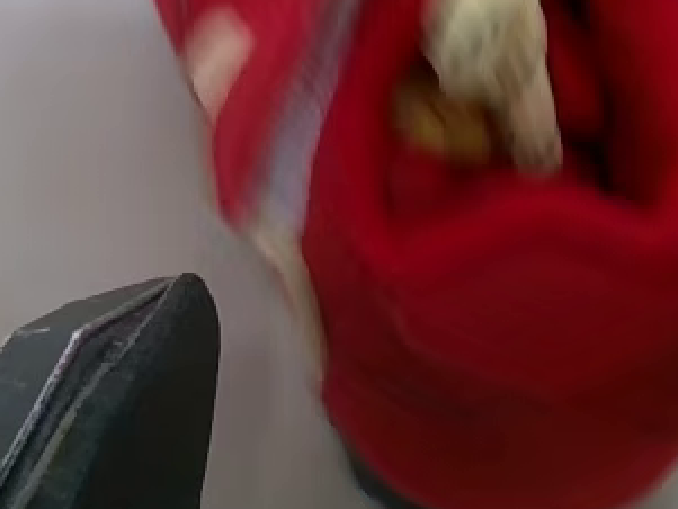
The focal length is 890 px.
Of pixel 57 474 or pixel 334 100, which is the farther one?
pixel 334 100

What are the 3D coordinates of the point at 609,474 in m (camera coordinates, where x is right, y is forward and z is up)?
(0.030, 0.096, -0.024)

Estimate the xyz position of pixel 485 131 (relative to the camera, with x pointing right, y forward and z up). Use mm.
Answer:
(17, 103, 14)

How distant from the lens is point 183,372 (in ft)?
0.282

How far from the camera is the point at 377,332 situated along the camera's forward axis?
9.1 centimetres

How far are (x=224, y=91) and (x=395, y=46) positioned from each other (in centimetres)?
2.3

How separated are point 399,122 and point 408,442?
0.036 meters

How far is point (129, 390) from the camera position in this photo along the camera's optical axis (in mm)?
73

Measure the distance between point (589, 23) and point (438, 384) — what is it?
0.170 ft

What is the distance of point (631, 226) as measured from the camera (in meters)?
0.081

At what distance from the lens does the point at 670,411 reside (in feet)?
0.301

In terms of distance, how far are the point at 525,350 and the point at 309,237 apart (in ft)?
0.095

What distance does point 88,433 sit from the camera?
0.067 m

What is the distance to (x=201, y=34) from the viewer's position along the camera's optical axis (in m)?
0.126

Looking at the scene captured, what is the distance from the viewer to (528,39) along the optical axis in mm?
97

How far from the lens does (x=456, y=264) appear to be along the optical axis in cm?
8.1

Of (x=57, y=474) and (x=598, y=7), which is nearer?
(x=57, y=474)

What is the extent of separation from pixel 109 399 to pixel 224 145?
45mm

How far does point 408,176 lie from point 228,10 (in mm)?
38

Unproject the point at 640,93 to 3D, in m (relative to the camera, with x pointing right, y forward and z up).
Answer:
(0.036, 0.104, 0.019)
